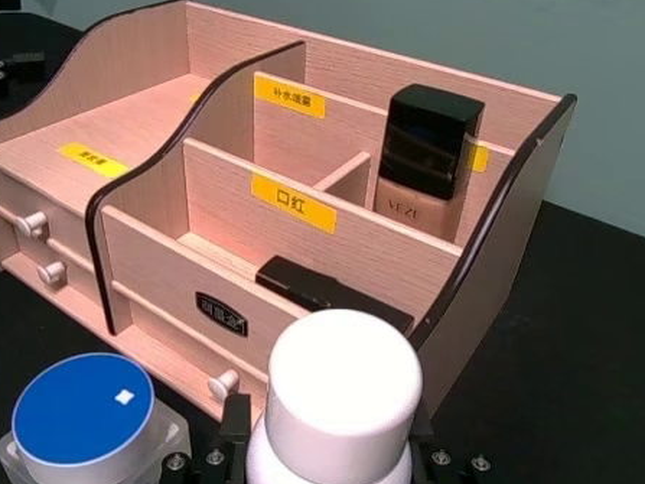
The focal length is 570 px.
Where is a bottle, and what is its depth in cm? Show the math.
Position in the image: (424, 165)
Endpoints: (382, 151), (468, 170)
Apparent size = sqrt((468 - 382)**2 + (170 - 151)**2) = 88 px
Physical size ~ 4.0 cm
Distance = focal length * physical size / apparent size = 570 * 4.0 / 88 = 25.9 cm
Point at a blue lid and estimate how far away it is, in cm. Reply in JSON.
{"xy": [81, 411], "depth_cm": 22.0}
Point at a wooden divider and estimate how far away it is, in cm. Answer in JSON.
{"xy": [380, 256], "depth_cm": 25.3}
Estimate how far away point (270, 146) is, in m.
0.35
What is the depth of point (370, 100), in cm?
35.1
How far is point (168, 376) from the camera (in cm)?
29.9
